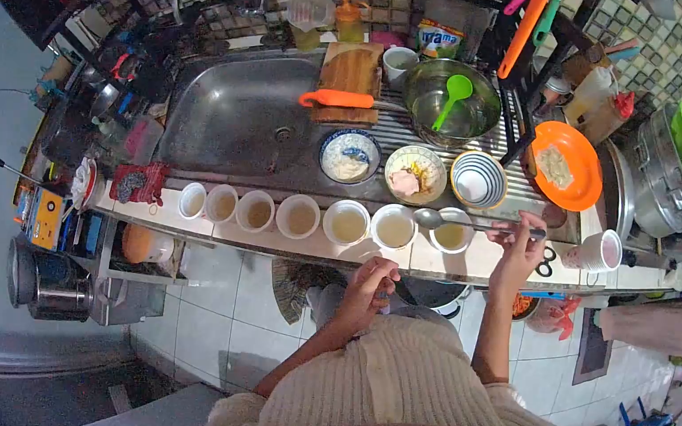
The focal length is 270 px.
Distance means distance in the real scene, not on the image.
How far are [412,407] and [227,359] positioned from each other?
4.703 ft

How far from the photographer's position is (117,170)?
0.581m

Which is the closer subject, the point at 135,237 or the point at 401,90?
the point at 401,90

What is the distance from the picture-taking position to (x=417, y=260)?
1.544ft

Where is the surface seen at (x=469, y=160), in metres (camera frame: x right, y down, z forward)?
(0.243, -0.101, 0.475)

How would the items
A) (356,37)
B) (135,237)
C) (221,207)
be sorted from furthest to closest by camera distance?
(135,237) > (356,37) > (221,207)

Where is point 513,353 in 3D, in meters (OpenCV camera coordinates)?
(0.947, 0.778, 1.140)

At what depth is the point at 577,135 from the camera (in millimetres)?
435

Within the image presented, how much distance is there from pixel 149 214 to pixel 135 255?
0.834 metres

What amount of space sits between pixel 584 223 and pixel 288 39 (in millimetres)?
890

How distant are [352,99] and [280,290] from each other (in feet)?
3.846

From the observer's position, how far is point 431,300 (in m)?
1.059

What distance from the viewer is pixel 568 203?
1.483 ft

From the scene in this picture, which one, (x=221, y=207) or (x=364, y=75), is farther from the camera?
(x=364, y=75)

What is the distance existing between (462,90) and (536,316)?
1.264 m

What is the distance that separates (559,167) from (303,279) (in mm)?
1182

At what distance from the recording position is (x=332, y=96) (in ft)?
1.281

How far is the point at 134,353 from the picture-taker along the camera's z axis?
49.22 inches

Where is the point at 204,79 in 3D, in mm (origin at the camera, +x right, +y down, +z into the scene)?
(-444, -427, 724)

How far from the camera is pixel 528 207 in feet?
1.558

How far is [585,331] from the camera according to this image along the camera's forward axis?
104.7 cm

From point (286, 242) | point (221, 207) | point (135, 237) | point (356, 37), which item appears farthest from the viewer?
point (135, 237)

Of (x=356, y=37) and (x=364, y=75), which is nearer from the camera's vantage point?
(x=364, y=75)
